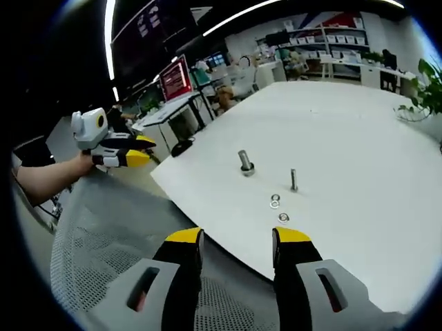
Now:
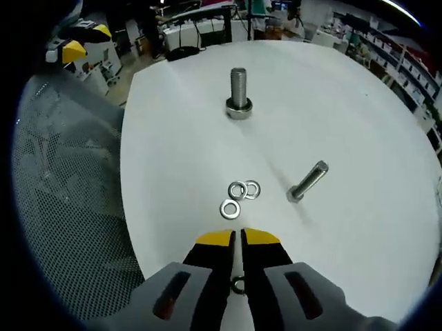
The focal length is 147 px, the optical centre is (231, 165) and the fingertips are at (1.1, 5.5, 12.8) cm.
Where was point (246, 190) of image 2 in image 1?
[276, 201]
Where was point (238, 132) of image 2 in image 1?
[254, 180]
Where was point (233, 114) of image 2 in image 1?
[247, 173]
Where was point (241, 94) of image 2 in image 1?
[247, 162]
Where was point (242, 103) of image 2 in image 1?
[249, 166]
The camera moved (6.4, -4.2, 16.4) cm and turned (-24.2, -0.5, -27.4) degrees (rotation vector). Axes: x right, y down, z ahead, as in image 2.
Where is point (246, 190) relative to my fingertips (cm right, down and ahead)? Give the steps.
Match in image 1: (276, 201)
Lens distortion: too large to triangulate
Estimated depth ≈ 14.0 cm
Right of the camera = (x - centre x) · depth / focal length = (246 - 231) · 14.0 / 147 = 1.4 cm
Down from the camera = (y - centre y) · depth / focal length = (190 - 165) · 14.0 / 147 = 2.4 cm
Offset = (right, down, depth) - fingertips = (1.4, 2.4, 14.0) - (1.1, 5.5, 12.8) = (0.3, -3.1, 1.2) cm
If I closed now, would that point be between the fingertips? no
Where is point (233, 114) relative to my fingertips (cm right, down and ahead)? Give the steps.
Match in image 1: (247, 173)
Lens distortion: small
Without the rotation = (247, 173) rotated by (24.2, 0.5, 27.4) degrees = (259, 118)
Shift in x = 259 - 233 = 26 px
Pixels from centre = 259 - 231 = 28 px
Depth = (focal length · move right - pixels from centre · move ahead) / shift = (147 · 6.4 - 28 · 16.4) / 26 = (940.8 - 459.2) / 26 = 481.6 / 26 = 18.5 cm
Right of the camera ≈ 0.3 cm
Down from the camera ≈ -6.7 cm
Offset = (right, down, depth) - fingertips = (0.3, -6.7, 18.5) - (1.1, 5.5, 12.8) = (-0.8, -12.2, 5.7) cm
If I closed now, would that point be between the fingertips? no
